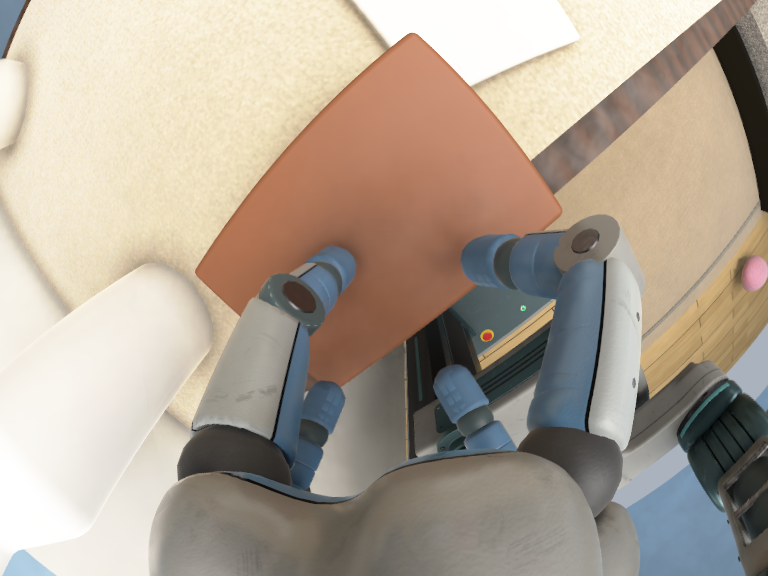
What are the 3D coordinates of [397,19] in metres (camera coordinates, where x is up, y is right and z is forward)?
(0.181, 0.009, 0.158)

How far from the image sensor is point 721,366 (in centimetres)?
141.6

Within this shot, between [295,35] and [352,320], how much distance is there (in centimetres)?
20.8

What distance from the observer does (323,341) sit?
0.592 ft

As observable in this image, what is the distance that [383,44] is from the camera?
0.573 feet

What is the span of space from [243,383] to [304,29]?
23.8 centimetres

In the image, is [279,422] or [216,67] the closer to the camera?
[279,422]

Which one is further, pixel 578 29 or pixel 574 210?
pixel 574 210

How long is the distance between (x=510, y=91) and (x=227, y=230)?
0.21 metres

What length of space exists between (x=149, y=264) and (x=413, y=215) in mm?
264

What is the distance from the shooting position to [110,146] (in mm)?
201

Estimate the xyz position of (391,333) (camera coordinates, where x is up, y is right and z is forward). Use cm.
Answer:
(-2.6, 0.4, 17.6)

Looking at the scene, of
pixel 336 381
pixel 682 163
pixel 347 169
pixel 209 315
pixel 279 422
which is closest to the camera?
pixel 279 422

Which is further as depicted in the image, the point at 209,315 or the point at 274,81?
the point at 209,315

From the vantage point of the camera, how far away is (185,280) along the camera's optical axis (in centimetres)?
25.5

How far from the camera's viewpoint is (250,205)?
0.15 m

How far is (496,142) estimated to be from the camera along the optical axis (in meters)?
0.13

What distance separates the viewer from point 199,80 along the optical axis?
0.18 m

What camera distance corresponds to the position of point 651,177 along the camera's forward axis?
3.103ft

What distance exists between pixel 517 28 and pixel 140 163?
32.9 centimetres

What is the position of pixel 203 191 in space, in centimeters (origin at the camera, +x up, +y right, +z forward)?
(8.0, -15.0, 22.3)

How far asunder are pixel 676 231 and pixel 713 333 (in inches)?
42.03

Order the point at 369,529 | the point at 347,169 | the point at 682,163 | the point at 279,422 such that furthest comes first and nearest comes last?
the point at 682,163 → the point at 347,169 → the point at 279,422 → the point at 369,529
